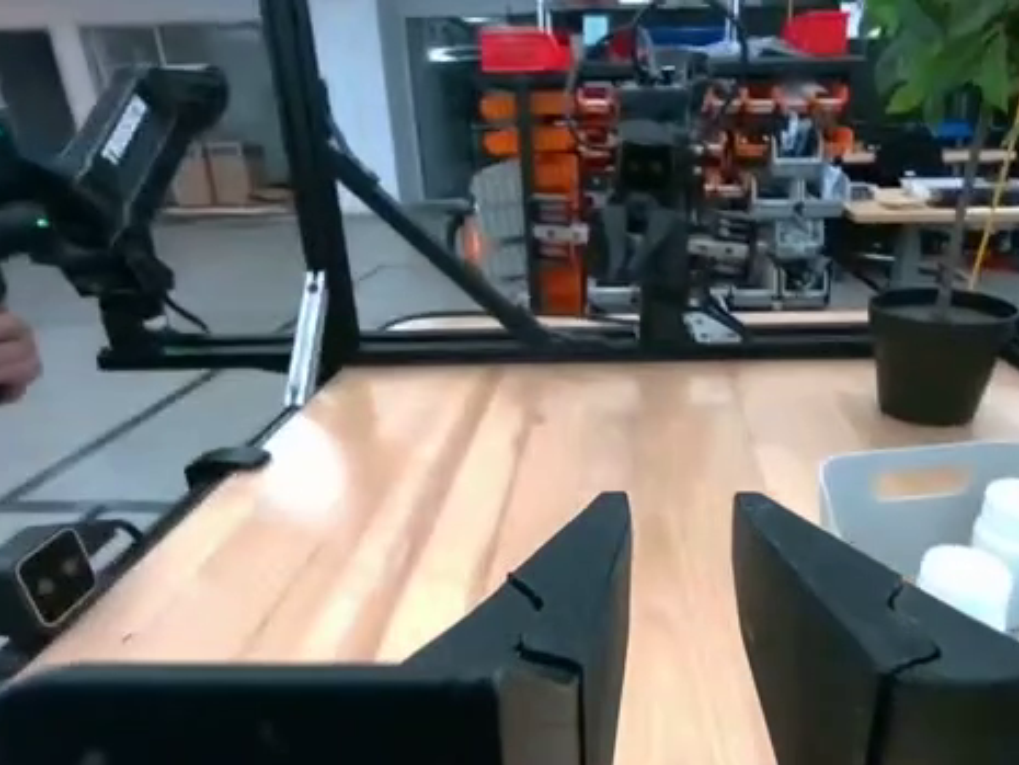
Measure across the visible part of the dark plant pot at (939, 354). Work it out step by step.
Actual span ≈ 9.4 cm
Edge pixels: (875, 350), (994, 363)
Span in the image = √((994 − 875)² + (363 − 350)²) = 120 px
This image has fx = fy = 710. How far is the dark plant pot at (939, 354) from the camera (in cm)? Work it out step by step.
Depth = focal length × actual span / span in the image = 710 × 9.4 / 120 = 55.6 cm
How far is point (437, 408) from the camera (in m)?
0.672
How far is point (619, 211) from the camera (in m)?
0.548
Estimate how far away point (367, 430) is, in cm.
62.9
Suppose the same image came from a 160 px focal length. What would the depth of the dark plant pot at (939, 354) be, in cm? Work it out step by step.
Depth = focal length × actual span / span in the image = 160 × 9.4 / 120 = 12.5 cm
